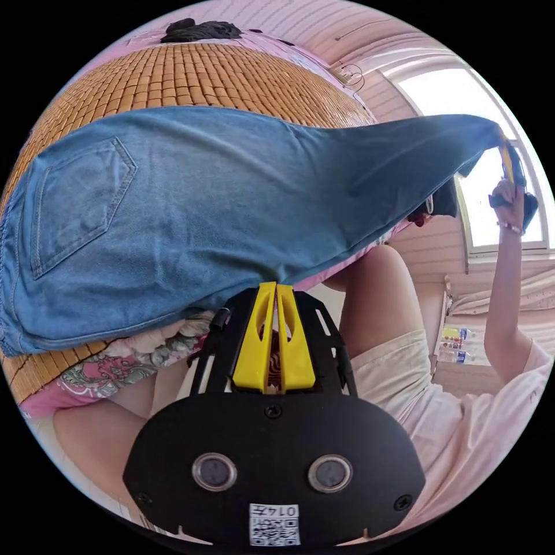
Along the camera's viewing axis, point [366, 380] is 19.7 centimetres out.
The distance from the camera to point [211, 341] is 7.5 centimetres.
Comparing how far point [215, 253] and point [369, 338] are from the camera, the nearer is point [215, 253].
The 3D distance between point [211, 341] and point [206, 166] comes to 17.4 centimetres.
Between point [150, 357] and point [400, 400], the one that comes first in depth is point [150, 357].
